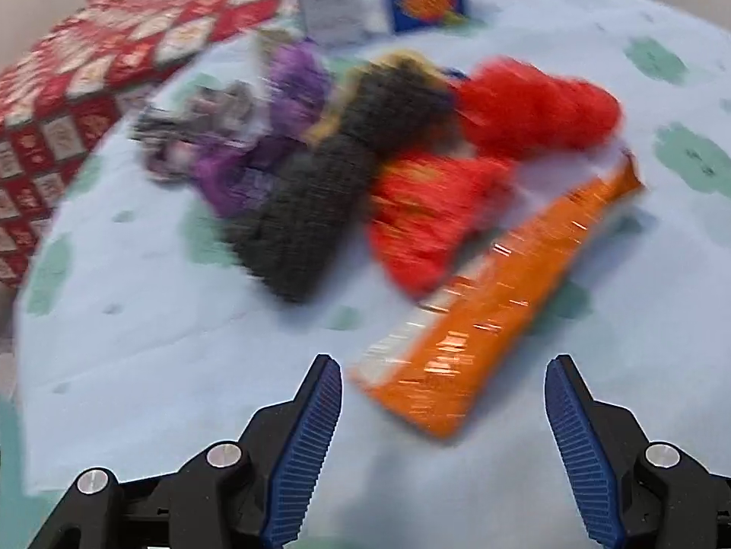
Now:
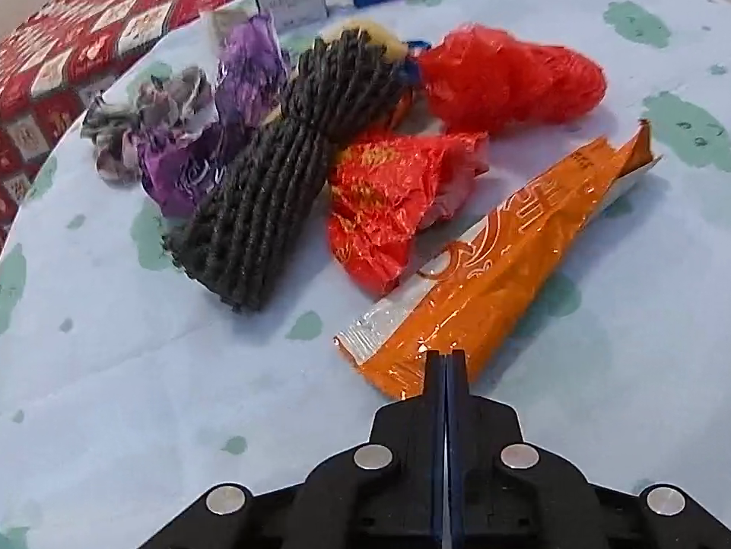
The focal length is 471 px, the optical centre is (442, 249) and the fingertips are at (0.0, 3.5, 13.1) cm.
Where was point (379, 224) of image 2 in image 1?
[422, 233]
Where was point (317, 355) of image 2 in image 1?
[357, 344]
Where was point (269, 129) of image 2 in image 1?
[327, 143]
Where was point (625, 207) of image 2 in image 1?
[635, 227]
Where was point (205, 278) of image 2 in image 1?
[259, 270]
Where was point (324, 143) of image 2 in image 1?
[371, 158]
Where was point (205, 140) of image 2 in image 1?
[256, 150]
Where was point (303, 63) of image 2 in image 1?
[356, 86]
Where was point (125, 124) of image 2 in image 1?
[174, 130]
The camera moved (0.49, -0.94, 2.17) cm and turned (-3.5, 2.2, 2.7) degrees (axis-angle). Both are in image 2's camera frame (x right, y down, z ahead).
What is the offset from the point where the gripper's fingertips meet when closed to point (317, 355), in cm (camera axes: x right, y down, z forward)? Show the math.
In image 1: (357, 344)
Lens distortion: small
Without the rotation = (357, 344) rotated by (3.5, -2.2, -2.7) degrees = (343, 319)
Disparity in y = 319 − 355 = -36 px
Pixels from centre = 319 − 249 = 70 px
Depth = (focal length × move down − pixels from centre × move ahead) / disparity = (471 × (-0.94) − 70 × 2.17) / (-36) = (-442.74 − 151.9) / (-36) = -594.64 / (-36) = 16.5 cm
Right of the camera ≈ -4.6 cm
Down from the camera ≈ 3.9 cm
From the fingertips = (right, down, depth) − fingertips = (-4.6, 3.9, 16.5) − (0.0, 3.5, 13.1) = (-4.6, 0.4, 3.4) cm
Between the fingers? no
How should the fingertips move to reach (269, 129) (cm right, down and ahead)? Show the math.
In image 1: (327, 143)
Lens distortion: too large to triangulate
Depth by eye ≈ 17.5 cm
Right of the camera ≈ -6.9 cm
Down from the camera ≈ -4.8 cm
From the fingertips = (right, down, depth) − fingertips = (-6.9, -4.8, 17.5) − (0.0, 3.5, 13.1) = (-6.9, -8.3, 4.4) cm
Between the fingers? no
